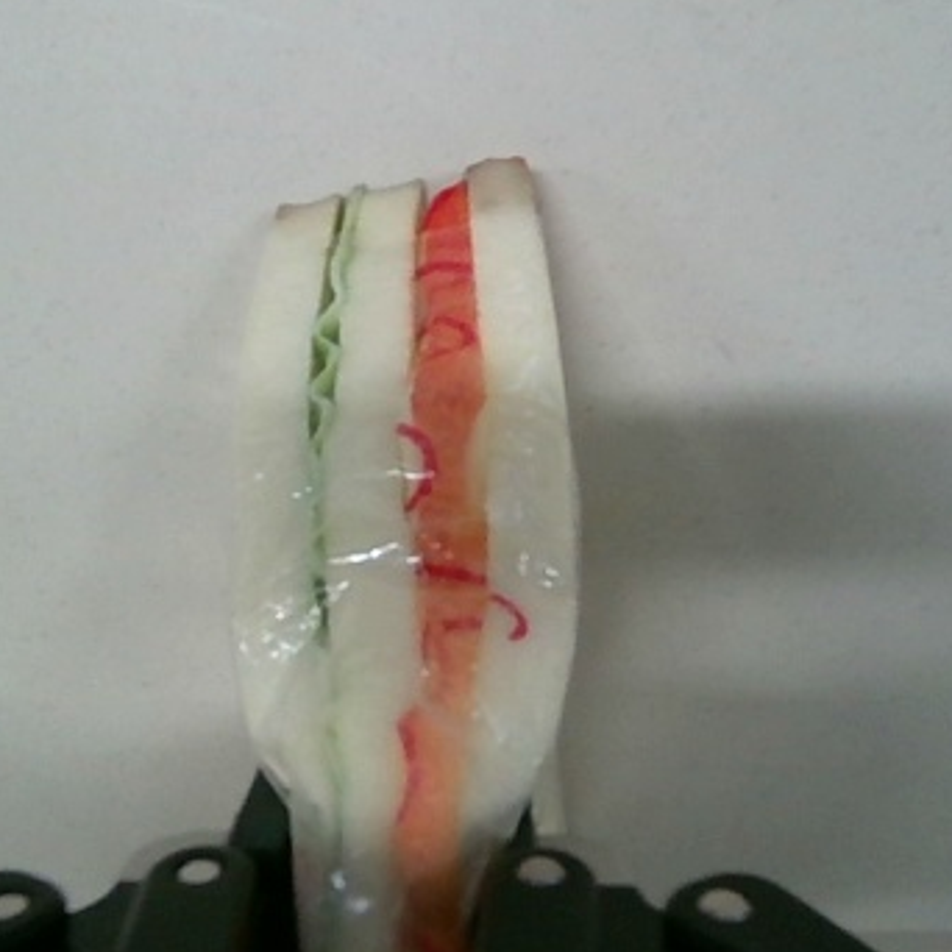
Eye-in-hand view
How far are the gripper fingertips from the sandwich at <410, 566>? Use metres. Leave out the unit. 0.041
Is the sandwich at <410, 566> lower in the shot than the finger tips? no
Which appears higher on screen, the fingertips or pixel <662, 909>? the fingertips
